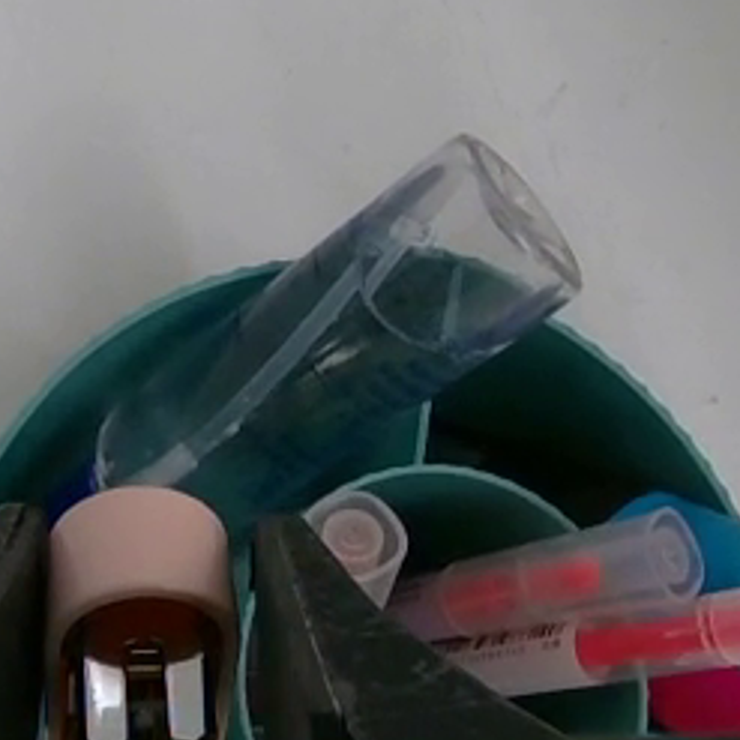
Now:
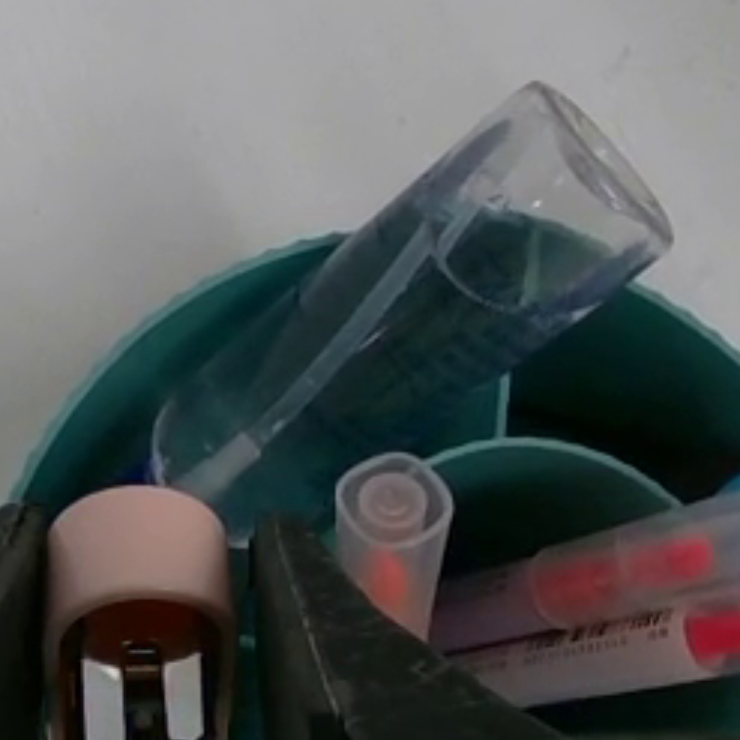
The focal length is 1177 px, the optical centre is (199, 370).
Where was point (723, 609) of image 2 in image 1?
[609, 625]
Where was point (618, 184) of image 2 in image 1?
[533, 234]
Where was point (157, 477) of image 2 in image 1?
[101, 481]
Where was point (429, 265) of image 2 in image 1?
[357, 300]
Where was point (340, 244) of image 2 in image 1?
[279, 272]
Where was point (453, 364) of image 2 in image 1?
[379, 390]
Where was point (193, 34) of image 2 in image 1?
[150, 47]
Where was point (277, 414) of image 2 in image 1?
[214, 429]
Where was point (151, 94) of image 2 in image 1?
[108, 104]
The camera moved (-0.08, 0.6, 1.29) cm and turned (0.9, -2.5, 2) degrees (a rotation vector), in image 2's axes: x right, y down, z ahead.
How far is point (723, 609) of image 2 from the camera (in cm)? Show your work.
Match in image 1: (609, 625)
Lens distortion: small
Corrected for the turn = (609, 625) rotated by (-0.9, 2.5, -2) degrees = (678, 633)
Disparity in x = 678 - 723 = -45 px
Pixels from centre = 678 - 199 = 479 px
Depth = (focal length * move right - pixels from centre * move ahead) / disparity = (1177 * (-0.08) - 479 * 1.29) / (-45) = (-94.16 - 617.91) / (-45) = -712.07 / (-45) = 15.8 cm
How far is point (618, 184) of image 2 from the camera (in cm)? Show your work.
Match in image 1: (533, 234)
Lens distortion: small
Corrected for the turn = (533, 234) rotated by (-0.9, 2.5, -2) degrees = (584, 238)
Disparity in y = 238 - 184 = 54 px
Pixels from centre = 238 - 370 = -132 px
Depth = (focal length * move down - pixels from centre * move ahead) / disparity = (1177 * 0.6 - (-132) * 1.29) / 54 = (706.2 - (-170.28)) / 54 = 876.48 / 54 = 16.2 cm
